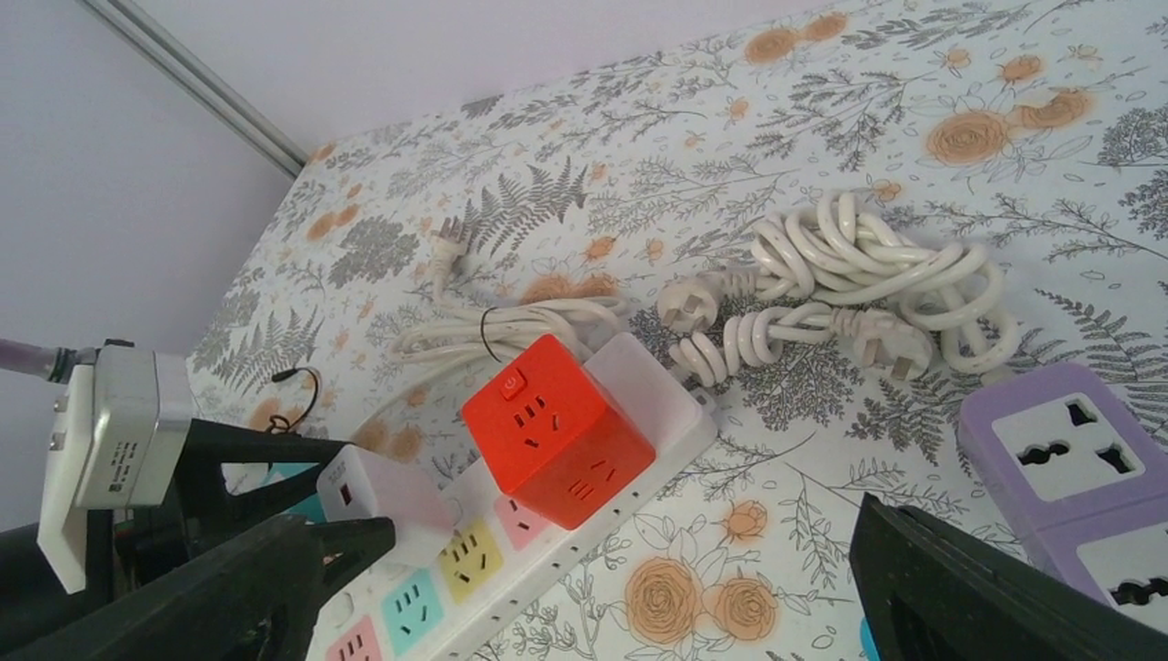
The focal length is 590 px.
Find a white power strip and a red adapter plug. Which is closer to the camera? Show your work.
White power strip: pixel (407, 613), depth ≈ 31.3 cm
Red adapter plug: pixel (565, 450), depth ≈ 24.8 cm
Depths: 24.8 < 31.3
Closer to the camera: red adapter plug
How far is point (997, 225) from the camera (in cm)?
30.1
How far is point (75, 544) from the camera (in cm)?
19.0
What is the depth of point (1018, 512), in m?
0.217
